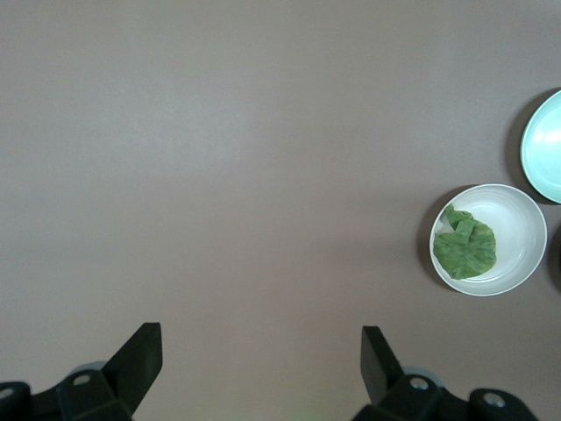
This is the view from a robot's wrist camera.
Query: If this photo were flipped vertically, which side would the crinkled green lettuce be on, right or left?
Result: Right
Query: Is a rightward sweep from the image centre the one that risks meeting the blue plate @ (x=540, y=149)?
Result: Yes
Query: If you push the blue plate @ (x=540, y=149) toward the centre of the photo, on which side of it are you, right or left?
Result: Right
